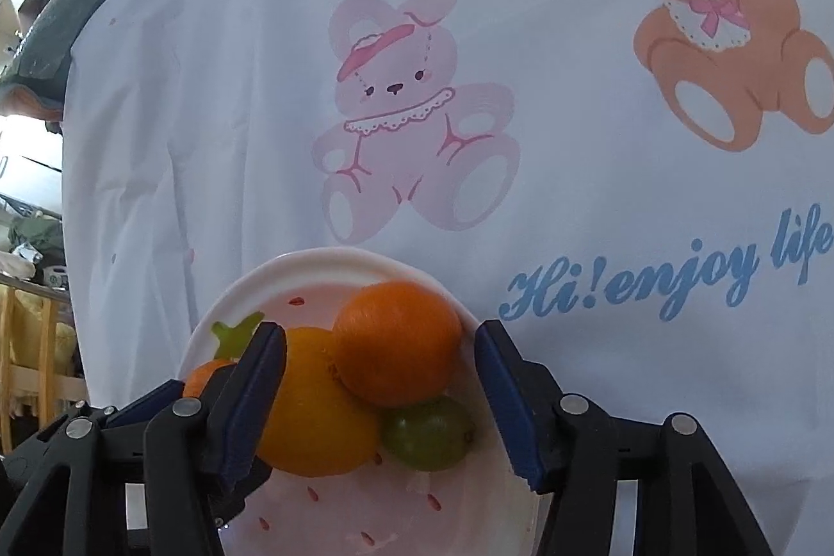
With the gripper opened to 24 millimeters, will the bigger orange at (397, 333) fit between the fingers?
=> No
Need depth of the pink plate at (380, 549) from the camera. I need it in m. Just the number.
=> 0.134
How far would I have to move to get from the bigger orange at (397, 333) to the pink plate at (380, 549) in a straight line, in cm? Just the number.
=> 11.4
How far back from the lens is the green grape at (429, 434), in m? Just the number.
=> 0.123
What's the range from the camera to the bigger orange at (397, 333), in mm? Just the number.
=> 118
